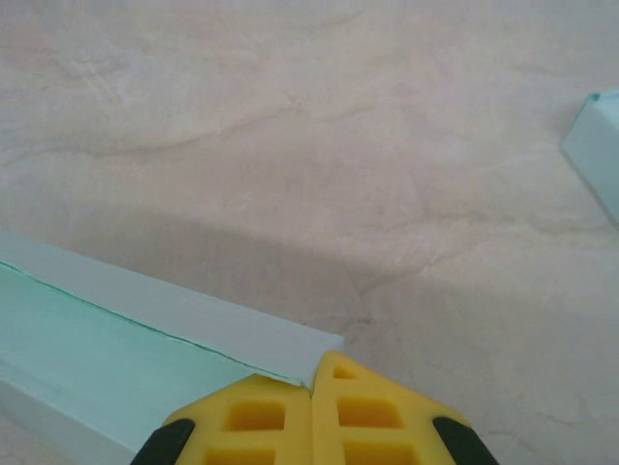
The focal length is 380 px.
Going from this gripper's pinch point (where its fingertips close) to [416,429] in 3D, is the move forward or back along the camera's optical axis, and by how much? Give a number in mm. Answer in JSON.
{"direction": "back", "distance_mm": 34}

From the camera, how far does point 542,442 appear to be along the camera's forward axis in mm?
170

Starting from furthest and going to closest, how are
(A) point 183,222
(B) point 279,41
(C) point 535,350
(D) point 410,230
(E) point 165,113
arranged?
(B) point 279,41 > (E) point 165,113 > (A) point 183,222 > (D) point 410,230 > (C) point 535,350

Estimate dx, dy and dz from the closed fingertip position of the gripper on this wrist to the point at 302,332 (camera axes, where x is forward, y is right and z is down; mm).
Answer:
(3, -2, -10)

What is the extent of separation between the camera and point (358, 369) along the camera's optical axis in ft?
0.265

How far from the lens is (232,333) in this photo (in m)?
0.094

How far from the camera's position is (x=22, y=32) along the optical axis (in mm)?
452

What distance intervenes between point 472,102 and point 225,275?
0.225m

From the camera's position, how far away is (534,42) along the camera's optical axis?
0.318 m

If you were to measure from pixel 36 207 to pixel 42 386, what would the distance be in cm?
23.6

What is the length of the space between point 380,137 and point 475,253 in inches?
4.41

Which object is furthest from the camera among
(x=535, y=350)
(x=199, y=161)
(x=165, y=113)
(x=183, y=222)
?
(x=165, y=113)

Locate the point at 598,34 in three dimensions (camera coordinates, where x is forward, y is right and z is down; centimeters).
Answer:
(31.2, 24.2, -16.5)

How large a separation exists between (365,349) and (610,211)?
0.552ft

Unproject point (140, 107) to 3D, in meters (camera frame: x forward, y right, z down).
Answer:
(0.343, -0.149, -0.115)

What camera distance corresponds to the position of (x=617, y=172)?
0.213 meters

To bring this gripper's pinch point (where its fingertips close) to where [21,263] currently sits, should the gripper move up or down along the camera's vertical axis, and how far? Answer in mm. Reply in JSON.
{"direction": "up", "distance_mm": 25}

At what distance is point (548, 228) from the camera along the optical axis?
8.89 inches

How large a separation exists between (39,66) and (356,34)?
1.111ft

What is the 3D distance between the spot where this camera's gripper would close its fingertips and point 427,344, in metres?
0.126

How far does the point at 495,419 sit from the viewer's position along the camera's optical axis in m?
0.177

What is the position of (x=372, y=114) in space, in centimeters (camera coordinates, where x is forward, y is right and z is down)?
(29.7, 5.3, -9.3)

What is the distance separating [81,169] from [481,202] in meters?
0.305

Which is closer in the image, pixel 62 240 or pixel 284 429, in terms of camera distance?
pixel 284 429

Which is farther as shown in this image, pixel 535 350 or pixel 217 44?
pixel 217 44

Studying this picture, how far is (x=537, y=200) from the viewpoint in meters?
0.237

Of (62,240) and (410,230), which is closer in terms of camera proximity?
(410,230)
